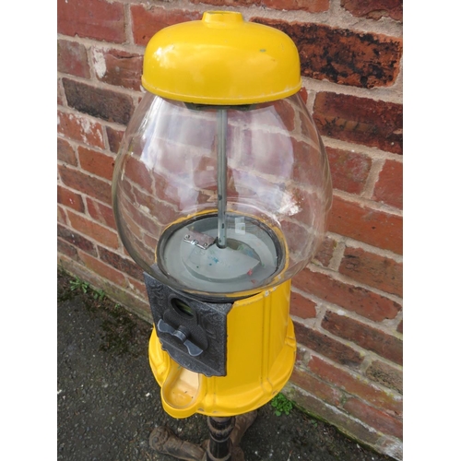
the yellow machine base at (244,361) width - 18.8cm.
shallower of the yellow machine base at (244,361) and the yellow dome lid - The yellow dome lid.
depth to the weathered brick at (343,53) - 73.8cm.
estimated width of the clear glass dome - 23.3cm.
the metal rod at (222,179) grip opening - 0.8cm.
